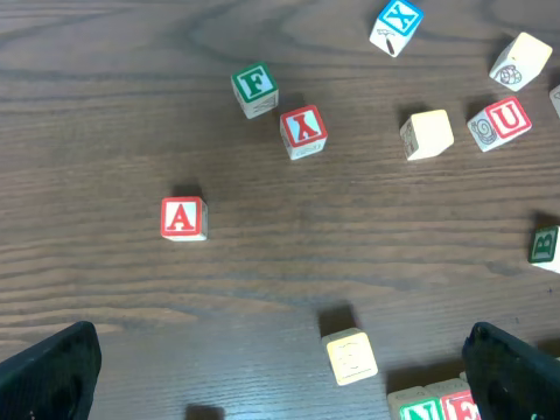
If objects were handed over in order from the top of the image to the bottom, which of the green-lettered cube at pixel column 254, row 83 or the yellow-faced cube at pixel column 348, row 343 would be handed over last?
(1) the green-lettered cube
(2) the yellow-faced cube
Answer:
2
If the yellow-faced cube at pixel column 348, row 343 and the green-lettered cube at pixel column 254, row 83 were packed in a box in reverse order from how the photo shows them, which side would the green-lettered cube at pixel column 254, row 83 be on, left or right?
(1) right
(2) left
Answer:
1
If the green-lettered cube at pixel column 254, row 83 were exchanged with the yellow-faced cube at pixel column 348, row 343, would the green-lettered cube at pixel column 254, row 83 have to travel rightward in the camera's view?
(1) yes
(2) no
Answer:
1
